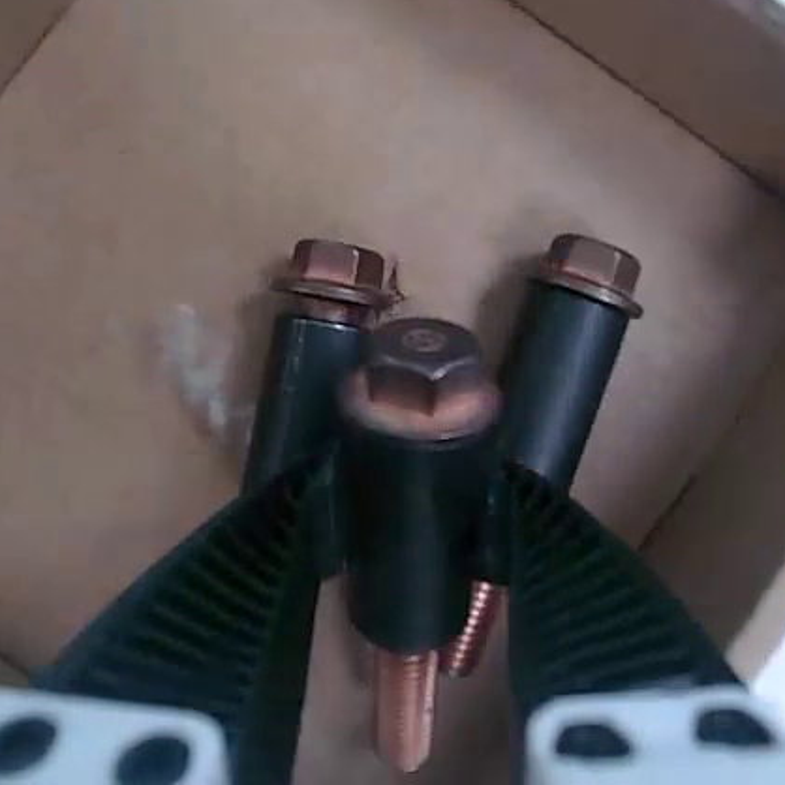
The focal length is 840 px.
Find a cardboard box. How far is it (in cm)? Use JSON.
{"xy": [446, 76], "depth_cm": 17.4}
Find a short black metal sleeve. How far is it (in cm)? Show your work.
Location: (566, 338)
Edge pixels: (501, 368), (599, 401)
Span in the image = √((599 - 501)² + (401 - 368)²) = 103 px
Real span ≈ 2.0 cm
Depth = focal length × real span / span in the image = 840 × 2.0 / 103 = 16.3 cm
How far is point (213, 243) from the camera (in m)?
0.173
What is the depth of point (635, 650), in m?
0.088
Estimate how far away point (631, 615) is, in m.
0.093
